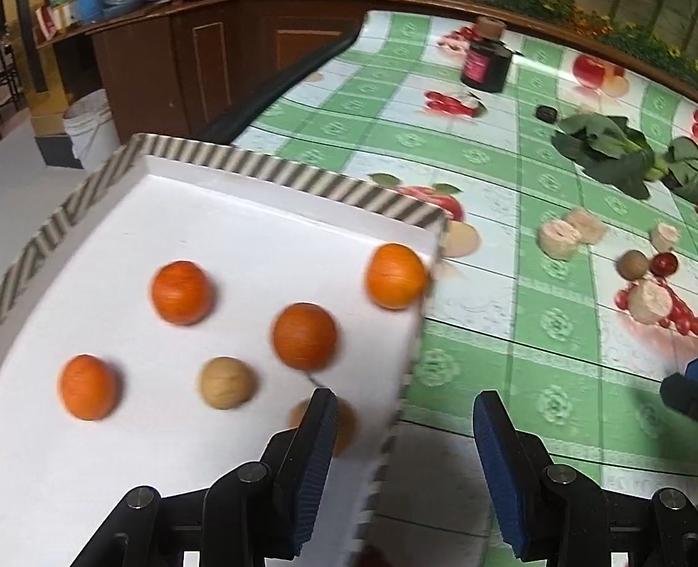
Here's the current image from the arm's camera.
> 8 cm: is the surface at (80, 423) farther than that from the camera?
Yes
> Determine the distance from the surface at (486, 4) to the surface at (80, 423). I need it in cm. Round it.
132 cm
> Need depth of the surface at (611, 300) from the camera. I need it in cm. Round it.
21 cm
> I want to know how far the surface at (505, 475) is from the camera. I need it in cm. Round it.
7 cm
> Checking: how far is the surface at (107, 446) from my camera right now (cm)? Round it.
15 cm
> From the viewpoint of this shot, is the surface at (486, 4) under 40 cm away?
No
